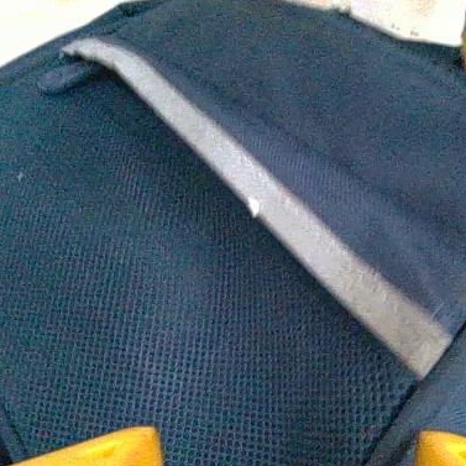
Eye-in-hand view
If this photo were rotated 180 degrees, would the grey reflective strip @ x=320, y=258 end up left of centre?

yes

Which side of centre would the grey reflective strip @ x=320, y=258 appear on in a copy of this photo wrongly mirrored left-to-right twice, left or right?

right

